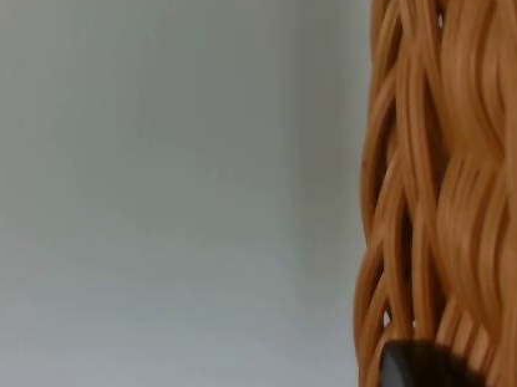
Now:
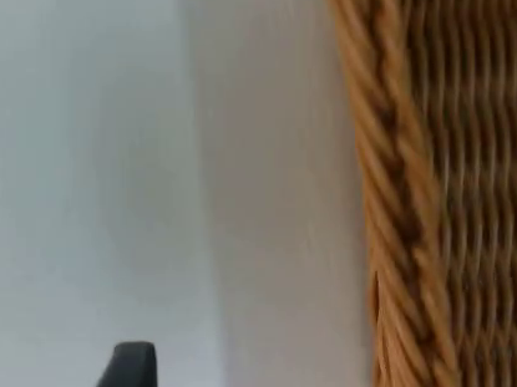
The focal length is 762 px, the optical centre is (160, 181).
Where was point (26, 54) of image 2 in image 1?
out of view
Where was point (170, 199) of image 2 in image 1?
out of view
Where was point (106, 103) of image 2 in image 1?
out of view
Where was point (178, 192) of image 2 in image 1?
out of view
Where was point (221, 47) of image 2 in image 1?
out of view
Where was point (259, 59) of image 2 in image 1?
out of view
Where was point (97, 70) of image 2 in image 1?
out of view
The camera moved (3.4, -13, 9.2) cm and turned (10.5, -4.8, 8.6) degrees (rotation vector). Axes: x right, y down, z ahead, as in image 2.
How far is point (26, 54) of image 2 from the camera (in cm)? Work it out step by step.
In image 1: out of view, so can't triangulate
Depth by eye: about 24.0 cm
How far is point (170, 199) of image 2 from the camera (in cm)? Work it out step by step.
In image 1: out of view, so can't triangulate
Depth by eye: about 24.8 cm
